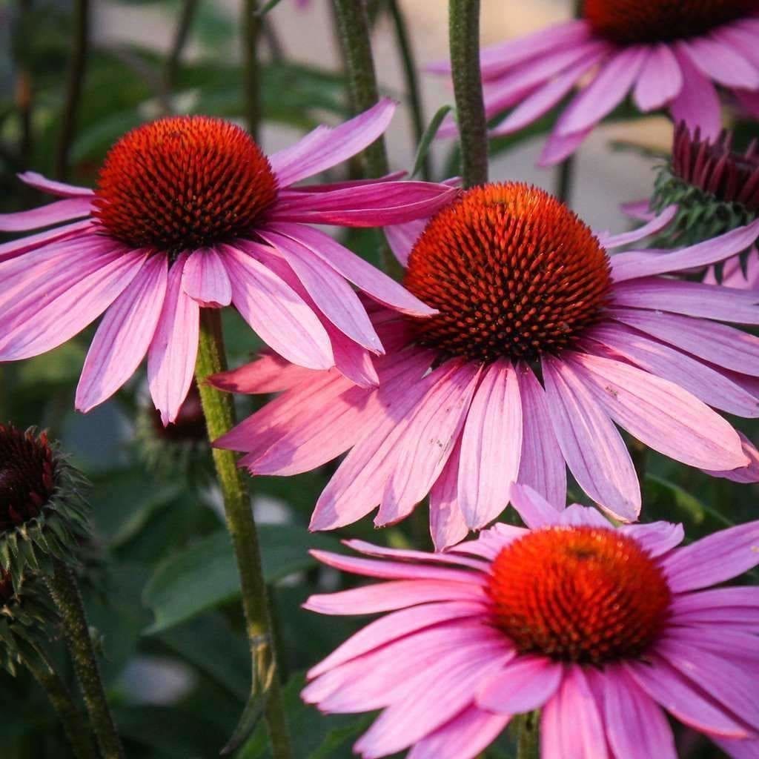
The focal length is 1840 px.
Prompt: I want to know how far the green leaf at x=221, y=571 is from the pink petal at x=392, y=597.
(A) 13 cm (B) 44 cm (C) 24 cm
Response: (A) 13 cm

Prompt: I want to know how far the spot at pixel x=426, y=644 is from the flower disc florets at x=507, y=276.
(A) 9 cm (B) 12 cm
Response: (A) 9 cm

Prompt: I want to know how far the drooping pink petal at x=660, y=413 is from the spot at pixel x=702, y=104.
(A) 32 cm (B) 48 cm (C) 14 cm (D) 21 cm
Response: (C) 14 cm

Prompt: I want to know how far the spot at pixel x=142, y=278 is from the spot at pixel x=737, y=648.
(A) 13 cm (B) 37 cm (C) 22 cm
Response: (A) 13 cm

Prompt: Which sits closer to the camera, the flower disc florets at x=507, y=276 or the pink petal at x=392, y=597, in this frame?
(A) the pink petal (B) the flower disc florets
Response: (A) the pink petal

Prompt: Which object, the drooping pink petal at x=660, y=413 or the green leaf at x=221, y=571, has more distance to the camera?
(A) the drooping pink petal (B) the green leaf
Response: (B) the green leaf

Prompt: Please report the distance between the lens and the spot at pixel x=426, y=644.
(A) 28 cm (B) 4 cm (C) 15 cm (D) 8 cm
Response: (A) 28 cm

